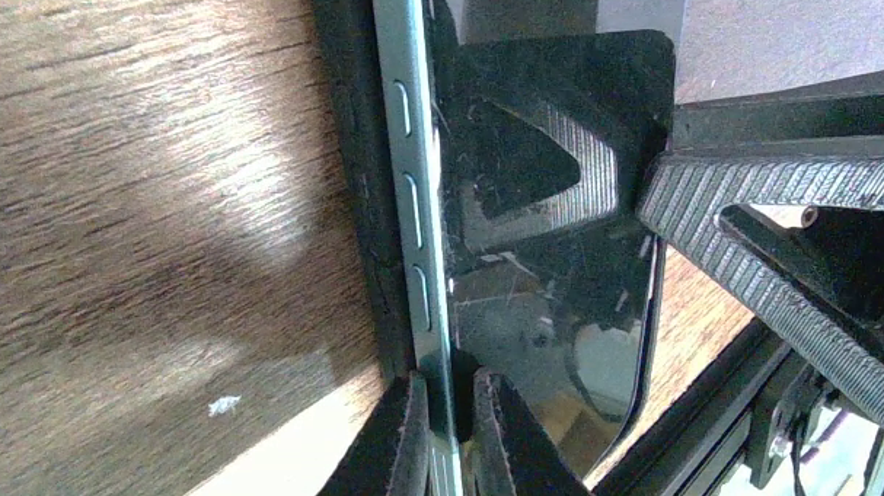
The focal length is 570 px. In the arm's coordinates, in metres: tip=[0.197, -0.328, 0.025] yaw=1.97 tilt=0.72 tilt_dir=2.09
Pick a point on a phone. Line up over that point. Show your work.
Phone: at (497, 13)
Where the gripper would land: (450, 409)
Offset right in the image ≈ 0.008 m
Offset up in the image ≈ 0.062 m
Image right, in the arm's axes = (cos(yaw), sin(yaw)) = (cos(1.97), sin(1.97)) = (-0.389, 0.921)
Image up, in the arm's axes = (-sin(yaw), cos(yaw)) = (-0.921, -0.389)
Move = offset right × image right + offset up × image up = 0.008 × (-0.389, 0.921) + 0.062 × (-0.921, -0.389) = (-0.060, -0.017) m
Goal = tip + move = (0.197, -0.328) + (-0.060, -0.017) = (0.137, -0.345) m
Length of the move = √((-0.060)² + (-0.017)²) = 0.062 m
Lined up before the move (within 0.02 m)? 0.062 ≥ 0.02, so no
